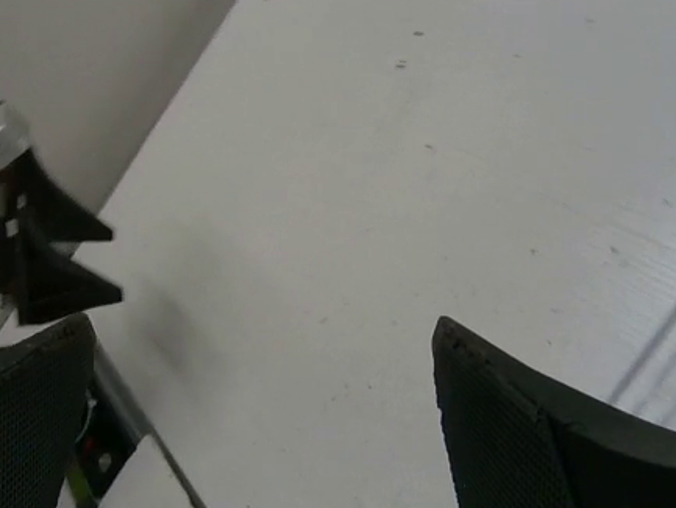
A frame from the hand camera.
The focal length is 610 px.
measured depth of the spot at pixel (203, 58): 85.3 centimetres
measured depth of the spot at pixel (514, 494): 9.7 centimetres
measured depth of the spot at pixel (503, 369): 11.0 centimetres
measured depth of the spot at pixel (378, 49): 64.9 centimetres
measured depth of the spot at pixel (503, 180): 50.6 centimetres
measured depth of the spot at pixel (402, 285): 52.2 centimetres
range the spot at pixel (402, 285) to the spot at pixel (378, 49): 27.3 centimetres
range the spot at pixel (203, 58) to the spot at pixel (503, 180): 52.1 centimetres
